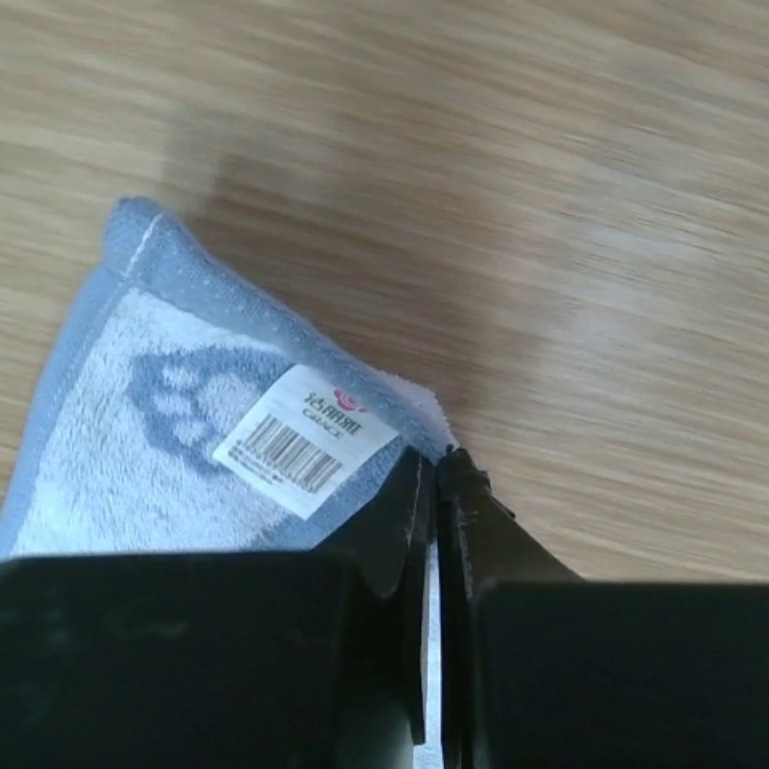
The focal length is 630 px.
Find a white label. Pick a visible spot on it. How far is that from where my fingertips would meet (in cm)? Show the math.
Where the fingertips would meet: pixel (436, 459), depth ≈ 14.9 cm
White label: pixel (305, 436), depth ≈ 14.7 cm
Ahead = object depth − fingertip depth = 14.7 − 14.9 = -0.2 cm
Right of the fingertips ≈ -3.1 cm
Down from the fingertips ≈ -0.6 cm
Distance = √(ahead² + right² + down²) = √((-0.2)² + (-3.1)² + (-0.6)²) = 3.2 cm
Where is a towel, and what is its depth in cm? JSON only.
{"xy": [169, 439], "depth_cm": 15.0}
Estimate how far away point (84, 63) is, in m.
0.12
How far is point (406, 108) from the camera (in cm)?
12.0
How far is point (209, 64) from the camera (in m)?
0.12
